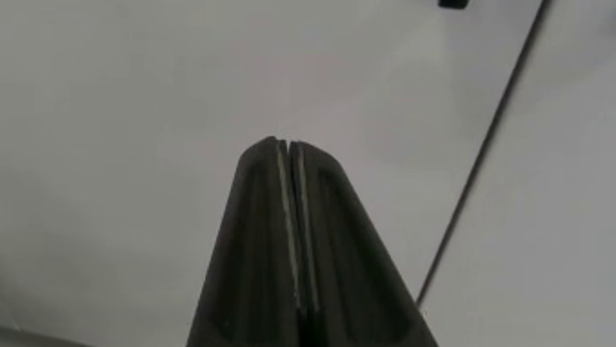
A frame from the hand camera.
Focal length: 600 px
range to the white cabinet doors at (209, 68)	28.1cm
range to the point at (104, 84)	29.9cm
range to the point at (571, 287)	38.7cm
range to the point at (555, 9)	23.9cm
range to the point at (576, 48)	25.1cm
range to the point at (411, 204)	34.4cm
